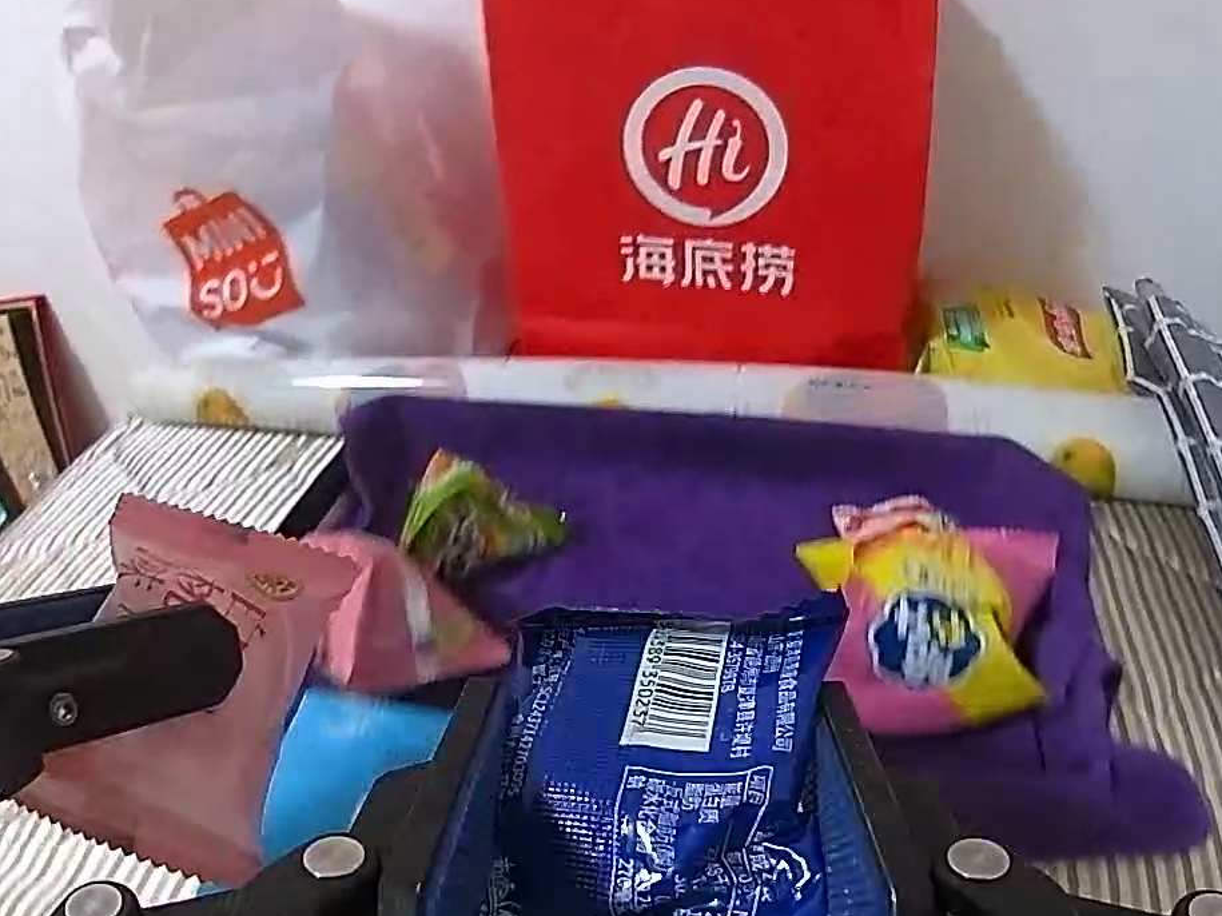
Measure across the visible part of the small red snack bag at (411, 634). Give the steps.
Physical span: about 4.9 cm
Endpoints: (400, 551), (418, 685)
Span in pixels = sqrt((418 - 400)^2 + (685 - 551)^2) = 135 px
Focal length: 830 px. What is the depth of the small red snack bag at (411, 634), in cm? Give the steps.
Depth = focal length * physical span / span in pixels = 830 * 4.9 / 135 = 30.1 cm
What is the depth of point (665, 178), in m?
0.404
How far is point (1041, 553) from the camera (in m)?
0.298
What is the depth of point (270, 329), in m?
0.454
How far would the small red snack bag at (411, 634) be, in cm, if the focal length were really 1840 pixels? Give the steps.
Depth = focal length * physical span / span in pixels = 1840 * 4.9 / 135 = 66.8 cm
